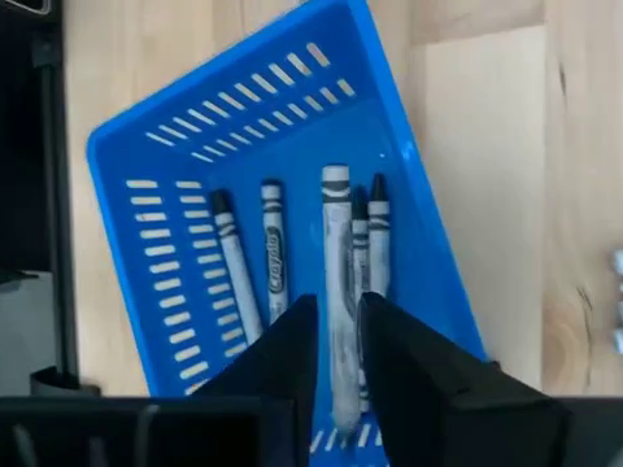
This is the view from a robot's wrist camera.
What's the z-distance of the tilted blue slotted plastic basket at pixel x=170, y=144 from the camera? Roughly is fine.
17 cm
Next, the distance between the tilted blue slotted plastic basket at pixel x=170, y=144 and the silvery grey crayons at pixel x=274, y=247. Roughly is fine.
6 cm
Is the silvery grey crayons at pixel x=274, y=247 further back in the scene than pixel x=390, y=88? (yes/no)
Yes
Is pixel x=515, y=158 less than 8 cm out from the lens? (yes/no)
No
